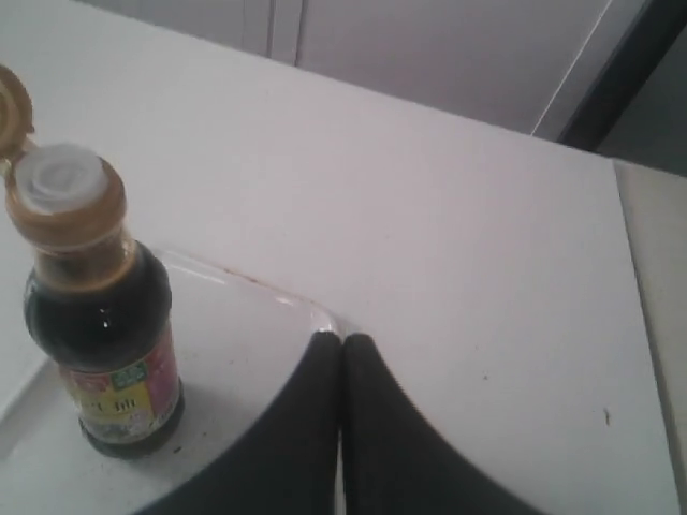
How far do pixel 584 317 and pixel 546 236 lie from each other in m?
0.099

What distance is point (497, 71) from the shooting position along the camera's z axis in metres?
0.939

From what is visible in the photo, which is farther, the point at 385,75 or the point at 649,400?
the point at 385,75

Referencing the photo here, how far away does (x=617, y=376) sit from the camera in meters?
0.463

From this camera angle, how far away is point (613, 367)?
0.468 metres

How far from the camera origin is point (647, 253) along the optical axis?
0.571 m

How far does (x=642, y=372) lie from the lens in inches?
18.48

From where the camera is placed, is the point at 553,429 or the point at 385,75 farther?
the point at 385,75

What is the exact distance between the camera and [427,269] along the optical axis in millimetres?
508

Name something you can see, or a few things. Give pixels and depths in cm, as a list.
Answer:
- tray (231, 311): 44.5 cm
- bottle (102, 322): 24.2 cm

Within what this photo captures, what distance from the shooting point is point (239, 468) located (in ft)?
0.220

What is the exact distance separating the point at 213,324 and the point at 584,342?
1.077 feet

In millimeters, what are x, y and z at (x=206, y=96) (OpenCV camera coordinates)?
(-160, -163, 628)

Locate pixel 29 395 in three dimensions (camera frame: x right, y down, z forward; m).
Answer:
(-0.219, 0.113, 0.375)

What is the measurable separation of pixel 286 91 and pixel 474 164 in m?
0.247

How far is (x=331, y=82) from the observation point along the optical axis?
0.685m

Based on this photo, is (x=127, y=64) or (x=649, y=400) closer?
(x=649, y=400)

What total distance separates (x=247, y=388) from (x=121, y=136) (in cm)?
31.4
